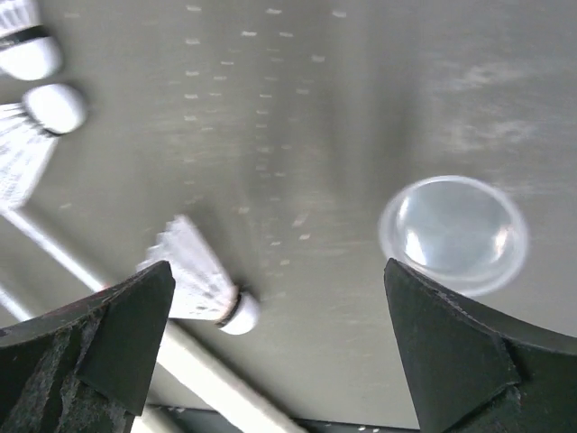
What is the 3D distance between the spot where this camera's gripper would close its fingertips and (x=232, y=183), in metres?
0.08

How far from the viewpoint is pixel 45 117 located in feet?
0.63

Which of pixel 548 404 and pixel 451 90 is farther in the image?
pixel 451 90

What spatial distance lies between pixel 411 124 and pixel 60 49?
0.20 meters

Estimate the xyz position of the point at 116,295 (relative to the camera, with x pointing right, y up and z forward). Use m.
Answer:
(-0.050, -0.022, 0.101)

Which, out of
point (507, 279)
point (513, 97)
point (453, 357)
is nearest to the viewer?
point (453, 357)

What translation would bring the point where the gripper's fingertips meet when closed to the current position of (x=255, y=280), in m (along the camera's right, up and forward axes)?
(-0.018, -0.020, 0.083)

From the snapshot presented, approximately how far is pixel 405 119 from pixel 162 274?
13.1 cm

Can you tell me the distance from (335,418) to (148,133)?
9.51 inches

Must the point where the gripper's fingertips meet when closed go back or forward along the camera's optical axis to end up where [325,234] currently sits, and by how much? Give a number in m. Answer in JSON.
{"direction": "forward", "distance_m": 0.057}

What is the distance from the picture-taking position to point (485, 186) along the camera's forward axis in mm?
174

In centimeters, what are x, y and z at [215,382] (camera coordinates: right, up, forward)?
(-5.2, -11.6, 25.0)

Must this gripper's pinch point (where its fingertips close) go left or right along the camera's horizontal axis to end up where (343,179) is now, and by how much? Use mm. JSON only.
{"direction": "right", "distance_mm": 33}

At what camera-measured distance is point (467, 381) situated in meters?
0.08

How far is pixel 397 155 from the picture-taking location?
179 millimetres

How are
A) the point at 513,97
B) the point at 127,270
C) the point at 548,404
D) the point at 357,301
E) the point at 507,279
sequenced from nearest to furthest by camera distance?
the point at 548,404 < the point at 513,97 < the point at 507,279 < the point at 357,301 < the point at 127,270

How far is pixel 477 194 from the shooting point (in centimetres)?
17.7

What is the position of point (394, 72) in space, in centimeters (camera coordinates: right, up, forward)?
(5.0, 6.9, 16.4)

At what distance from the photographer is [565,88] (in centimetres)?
15.1

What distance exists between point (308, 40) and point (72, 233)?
0.21m

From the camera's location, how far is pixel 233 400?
0.25m

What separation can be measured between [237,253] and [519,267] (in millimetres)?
161

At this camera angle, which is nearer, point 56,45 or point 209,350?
point 56,45

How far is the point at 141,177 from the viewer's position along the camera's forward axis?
221 mm

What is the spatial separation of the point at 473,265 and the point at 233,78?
0.16m

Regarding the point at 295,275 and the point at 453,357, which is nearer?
the point at 453,357

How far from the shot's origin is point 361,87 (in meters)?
0.17
